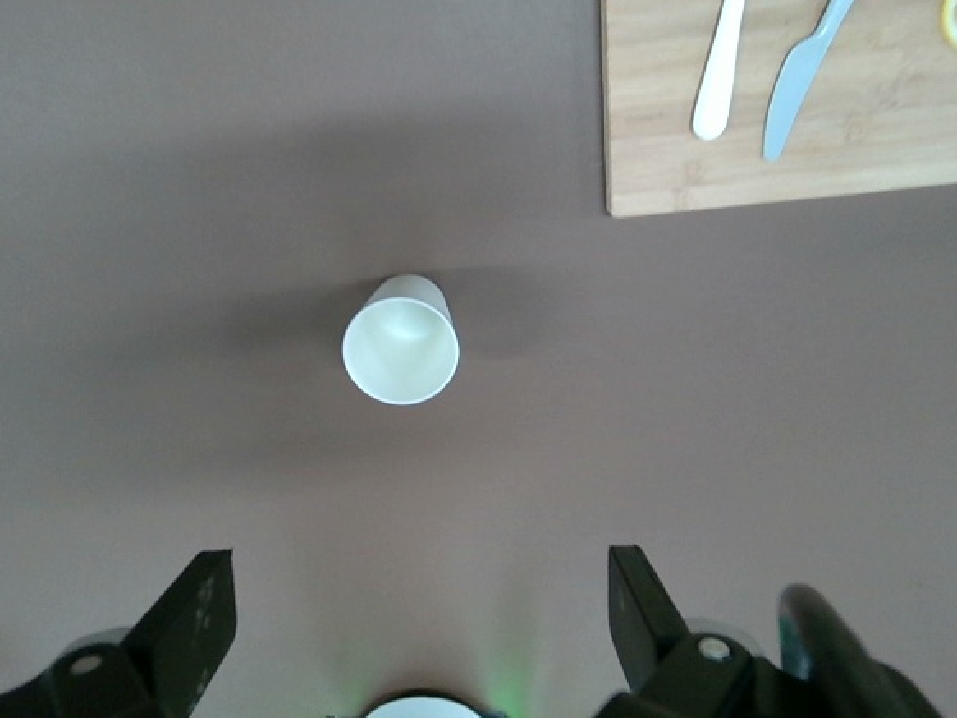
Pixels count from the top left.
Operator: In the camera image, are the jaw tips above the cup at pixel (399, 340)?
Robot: no
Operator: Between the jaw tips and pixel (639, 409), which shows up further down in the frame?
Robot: the jaw tips
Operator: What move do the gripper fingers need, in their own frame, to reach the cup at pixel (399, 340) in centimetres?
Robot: 3.5 left / 1.1 up / 33.0 forward
